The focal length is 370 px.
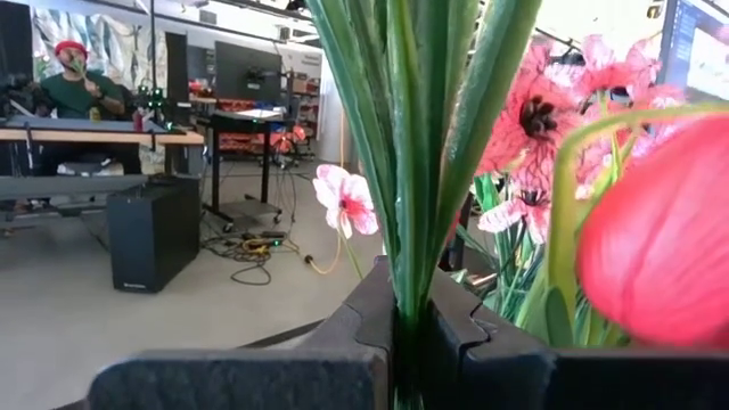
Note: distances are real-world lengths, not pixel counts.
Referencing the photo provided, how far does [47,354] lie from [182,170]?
136.8cm

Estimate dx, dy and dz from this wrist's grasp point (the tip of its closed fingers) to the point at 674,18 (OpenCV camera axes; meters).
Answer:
(0.650, -0.426, 0.677)

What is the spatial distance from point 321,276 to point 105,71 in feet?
10.680

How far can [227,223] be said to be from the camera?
3161mm

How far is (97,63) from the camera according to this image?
370.2 cm

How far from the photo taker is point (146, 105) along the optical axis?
8.678 ft

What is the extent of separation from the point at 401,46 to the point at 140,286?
2.445 meters

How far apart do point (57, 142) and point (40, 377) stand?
4.804ft

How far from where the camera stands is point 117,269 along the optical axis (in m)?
2.031

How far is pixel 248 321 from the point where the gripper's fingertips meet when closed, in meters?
2.041

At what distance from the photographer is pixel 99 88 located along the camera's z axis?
105.12 inches

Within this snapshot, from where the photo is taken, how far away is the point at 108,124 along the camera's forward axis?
242.4 cm

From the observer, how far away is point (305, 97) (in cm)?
545.0

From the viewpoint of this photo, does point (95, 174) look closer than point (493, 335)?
No

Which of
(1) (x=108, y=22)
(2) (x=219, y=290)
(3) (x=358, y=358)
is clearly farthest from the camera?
(1) (x=108, y=22)

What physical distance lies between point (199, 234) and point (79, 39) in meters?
2.670

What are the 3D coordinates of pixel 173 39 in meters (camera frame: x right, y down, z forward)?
(-2.145, -1.867, 4.042)

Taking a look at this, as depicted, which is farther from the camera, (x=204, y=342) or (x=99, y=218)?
(x=99, y=218)

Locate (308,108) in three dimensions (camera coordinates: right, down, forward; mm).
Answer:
(-886, -1475, 5477)

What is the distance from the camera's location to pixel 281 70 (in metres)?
3.124

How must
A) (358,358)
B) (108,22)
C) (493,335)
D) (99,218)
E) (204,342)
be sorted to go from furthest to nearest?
(108,22), (99,218), (204,342), (493,335), (358,358)

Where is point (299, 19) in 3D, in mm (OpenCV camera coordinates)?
(-988, -2704, 5272)

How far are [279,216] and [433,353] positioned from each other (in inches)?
140.42

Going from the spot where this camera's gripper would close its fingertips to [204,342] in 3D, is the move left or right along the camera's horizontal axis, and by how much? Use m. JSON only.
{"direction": "left", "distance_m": 0.797}

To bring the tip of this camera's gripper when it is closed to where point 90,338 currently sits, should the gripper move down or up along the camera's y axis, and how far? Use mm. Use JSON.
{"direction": "down", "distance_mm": 584}

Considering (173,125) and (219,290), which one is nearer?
(219,290)

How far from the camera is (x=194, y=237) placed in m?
2.539
